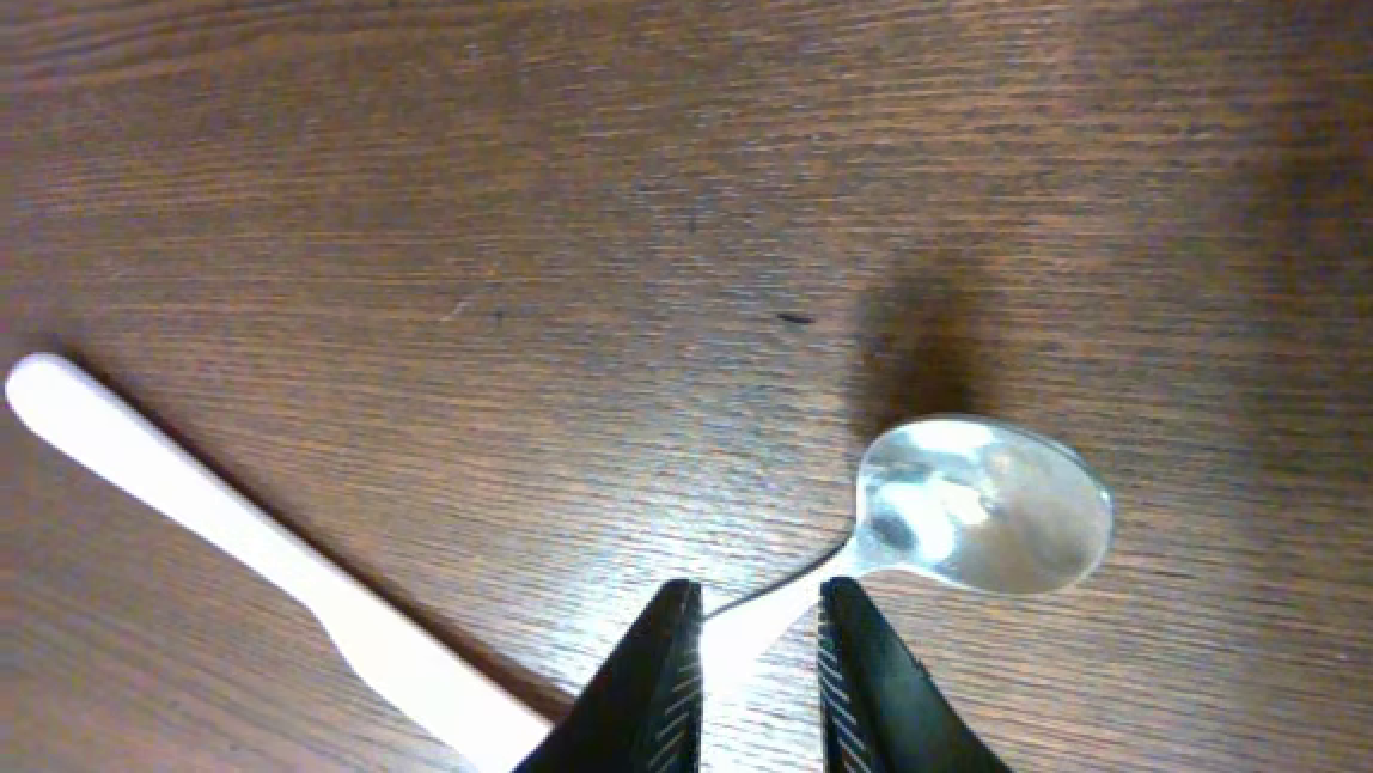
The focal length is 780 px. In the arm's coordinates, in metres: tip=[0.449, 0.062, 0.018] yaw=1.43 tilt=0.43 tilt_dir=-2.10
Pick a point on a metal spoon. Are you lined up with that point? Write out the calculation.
Metal spoon: at (986, 506)
Spot straight below the gripper: (820, 531)
Error right in the image ≈ 0.024 m
Error up in the image ≈ 0.011 m
Image right, in the arm's axes = (cos(yaw), sin(yaw)) = (cos(1.43), sin(1.43)) = (0.140, 0.990)
Image up, in the arm's axes = (-sin(yaw), cos(yaw)) = (-0.990, 0.140)
Move = error right × image right + error up × image up = 0.024 × (0.140, 0.990) + 0.011 × (-0.990, 0.140) = (-0.008, 0.025) m
Target = tip + move = (0.449, 0.062) + (-0.008, 0.025) = (0.441, 0.087) m
Distance to move = √((-0.008)² + 0.025²) = 0.026 m
Lined up (within 0.02 m)? 0.026 ≥ 0.02, so no
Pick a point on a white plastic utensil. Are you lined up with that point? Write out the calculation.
White plastic utensil: at (240, 537)
Spot straight below the gripper: (820, 531)
Error right in the image ≈ -0.131 m
Error up in the image ≈ -0.031 m
Image right, in the arm's axes = (cos(yaw), sin(yaw)) = (cos(1.43), sin(1.43)) = (0.140, 0.990)
Image up, in the arm's axes = (-sin(yaw), cos(yaw)) = (-0.990, 0.140)
Move = error right × image right + error up × image up = -0.131 × (0.140, 0.990) + (-0.031) × (-0.990, 0.140) = (0.012, -0.134) m
Target = tip + move = (0.449, 0.062) + (0.012, -0.134) = (0.461, -0.072) m
Distance to move = √(0.012² + (-0.134)²) = 0.135 m
Lined up (within 0.02 m)? 0.135 ≥ 0.02, so no
